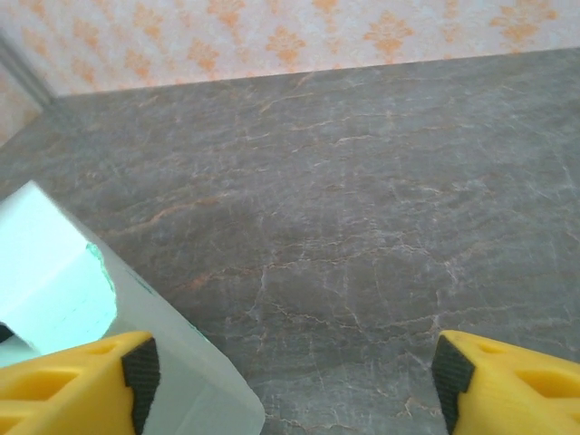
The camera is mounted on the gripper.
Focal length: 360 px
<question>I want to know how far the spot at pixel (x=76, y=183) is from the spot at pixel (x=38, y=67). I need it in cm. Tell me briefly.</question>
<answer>It comes to 39.7 cm.</answer>
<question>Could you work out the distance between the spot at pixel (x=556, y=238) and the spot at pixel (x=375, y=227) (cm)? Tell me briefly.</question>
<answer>Around 13.0 cm.</answer>
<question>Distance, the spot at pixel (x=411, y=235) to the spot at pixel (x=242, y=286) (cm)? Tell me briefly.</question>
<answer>My estimate is 14.7 cm.</answer>
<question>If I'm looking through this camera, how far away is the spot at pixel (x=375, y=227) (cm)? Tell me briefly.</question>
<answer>The spot at pixel (x=375, y=227) sits about 30.2 cm away.</answer>
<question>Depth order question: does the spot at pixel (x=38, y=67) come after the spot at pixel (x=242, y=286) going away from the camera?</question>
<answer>yes</answer>
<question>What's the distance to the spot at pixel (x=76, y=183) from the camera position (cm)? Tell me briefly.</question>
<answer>I'd say 47.9 cm.</answer>
